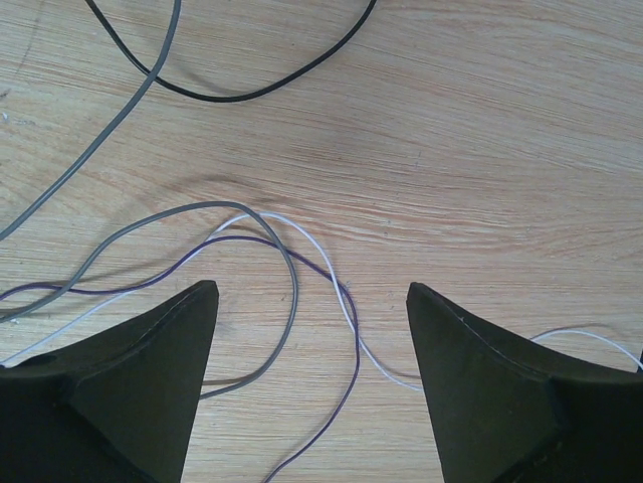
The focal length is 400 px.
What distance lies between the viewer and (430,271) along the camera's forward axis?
0.779 feet

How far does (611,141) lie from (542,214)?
0.07 m

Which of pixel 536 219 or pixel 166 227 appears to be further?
pixel 536 219

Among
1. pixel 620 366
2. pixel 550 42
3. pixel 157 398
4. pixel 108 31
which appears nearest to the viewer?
pixel 157 398

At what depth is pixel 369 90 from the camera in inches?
8.26

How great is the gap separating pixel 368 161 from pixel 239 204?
2.91 inches

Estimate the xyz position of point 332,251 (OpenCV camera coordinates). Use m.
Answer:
(0.012, 0.006, 0.224)

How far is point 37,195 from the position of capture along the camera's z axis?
19.3cm

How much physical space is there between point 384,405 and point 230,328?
0.11 meters

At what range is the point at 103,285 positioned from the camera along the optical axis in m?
0.21

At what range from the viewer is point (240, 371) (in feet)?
0.75

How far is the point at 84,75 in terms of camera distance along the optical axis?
186 mm

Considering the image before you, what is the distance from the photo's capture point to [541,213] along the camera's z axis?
24.3 centimetres

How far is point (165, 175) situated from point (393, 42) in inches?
5.44

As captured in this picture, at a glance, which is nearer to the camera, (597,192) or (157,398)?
(157,398)

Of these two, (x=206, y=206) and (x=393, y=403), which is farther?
(x=393, y=403)

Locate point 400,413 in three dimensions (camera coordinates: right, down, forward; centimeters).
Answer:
(5.9, 11.3, 25.5)

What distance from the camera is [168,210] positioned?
19.2 centimetres

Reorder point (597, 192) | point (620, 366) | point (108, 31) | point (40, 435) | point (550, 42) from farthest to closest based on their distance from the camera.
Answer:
point (620, 366)
point (597, 192)
point (550, 42)
point (108, 31)
point (40, 435)

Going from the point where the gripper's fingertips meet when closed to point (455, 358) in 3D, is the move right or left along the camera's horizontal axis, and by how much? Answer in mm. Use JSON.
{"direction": "right", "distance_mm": 43}

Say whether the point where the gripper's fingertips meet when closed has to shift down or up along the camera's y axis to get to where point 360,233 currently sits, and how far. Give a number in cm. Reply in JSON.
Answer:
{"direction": "up", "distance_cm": 2.2}

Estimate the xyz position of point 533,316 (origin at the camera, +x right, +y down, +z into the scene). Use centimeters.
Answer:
(15.0, 5.1, 25.8)

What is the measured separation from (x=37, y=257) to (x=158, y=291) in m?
0.06

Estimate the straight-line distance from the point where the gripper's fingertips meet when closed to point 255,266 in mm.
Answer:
74

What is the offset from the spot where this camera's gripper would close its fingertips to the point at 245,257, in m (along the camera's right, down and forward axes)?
(-0.030, -0.009, 0.068)

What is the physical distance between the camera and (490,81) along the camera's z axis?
22.0 centimetres

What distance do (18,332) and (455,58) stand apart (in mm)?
274
